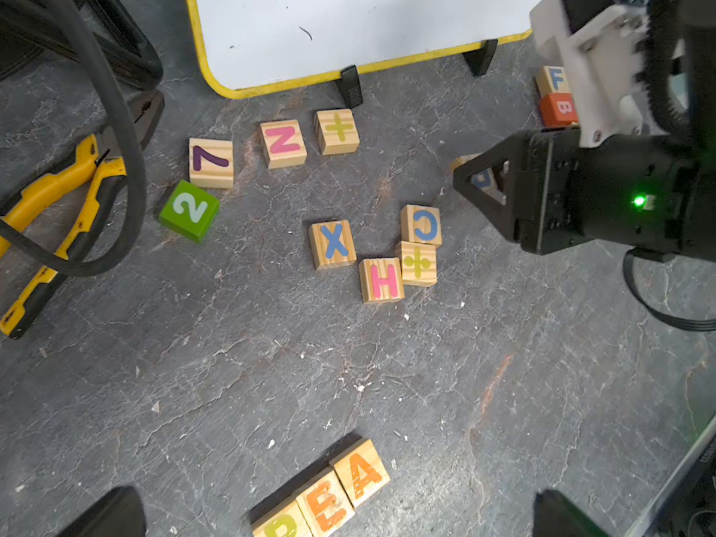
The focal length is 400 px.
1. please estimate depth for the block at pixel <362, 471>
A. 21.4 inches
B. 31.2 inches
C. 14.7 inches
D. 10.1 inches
D
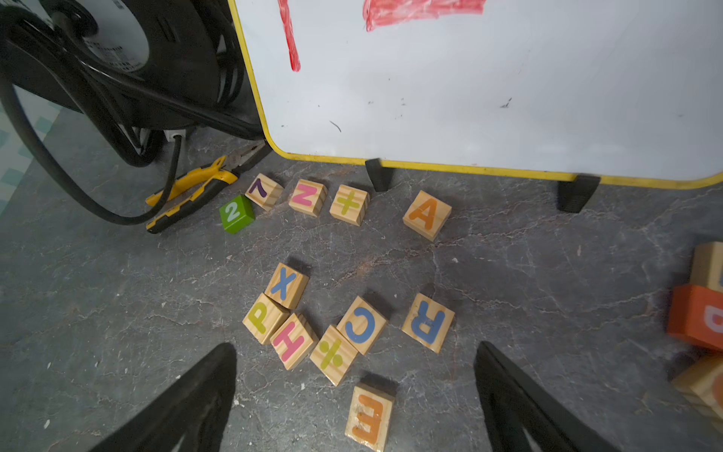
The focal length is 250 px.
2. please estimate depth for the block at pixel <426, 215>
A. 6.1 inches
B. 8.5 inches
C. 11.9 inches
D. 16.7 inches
B
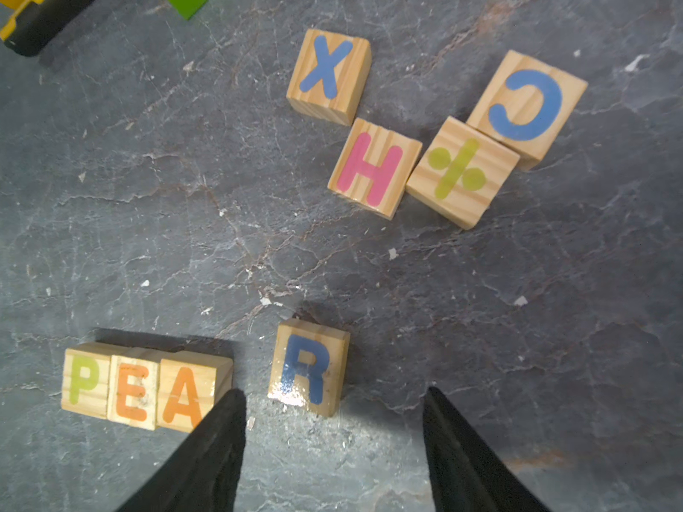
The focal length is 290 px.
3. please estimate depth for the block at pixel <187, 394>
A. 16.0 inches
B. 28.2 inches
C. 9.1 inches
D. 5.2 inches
D
